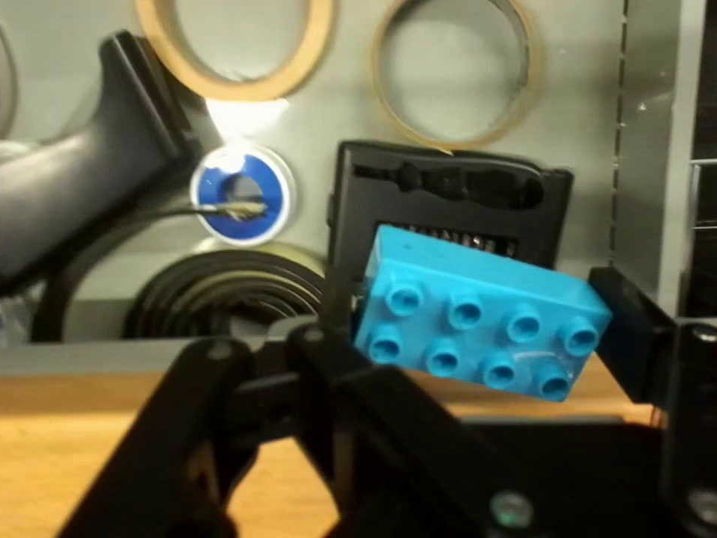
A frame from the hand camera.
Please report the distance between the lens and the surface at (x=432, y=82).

29.6 centimeters

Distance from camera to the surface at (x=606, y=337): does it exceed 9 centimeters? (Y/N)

Y

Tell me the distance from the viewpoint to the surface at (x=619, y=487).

8.0 centimeters

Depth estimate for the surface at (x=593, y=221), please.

30.6 centimeters

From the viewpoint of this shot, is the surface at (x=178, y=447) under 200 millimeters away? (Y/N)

Y

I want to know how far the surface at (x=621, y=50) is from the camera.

28.4 centimeters

